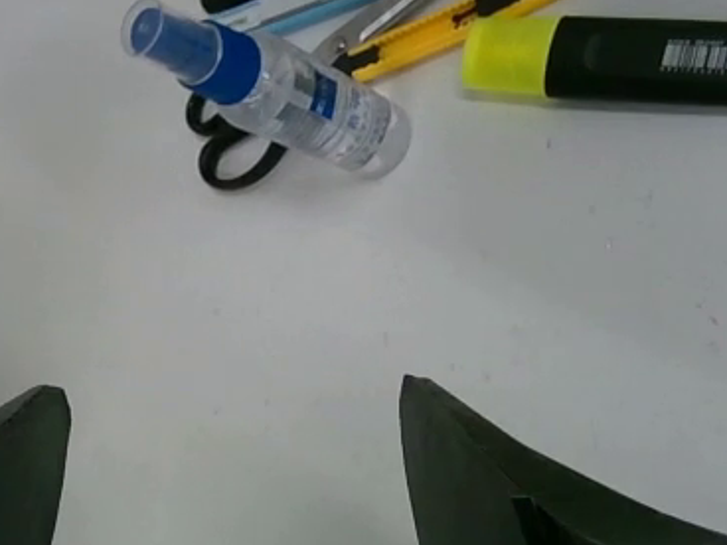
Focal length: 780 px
Query: For someone behind the camera facing the same way, is the yellow cap at (504, 54) on their right-hand side? Answer in JSON.
Result: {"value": "yes"}
Query: Someone sees this photo directly on a screen. Which half, left or right, should they look at to find the yellow cap at (504, 54)? Answer in JSON.
Result: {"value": "right"}
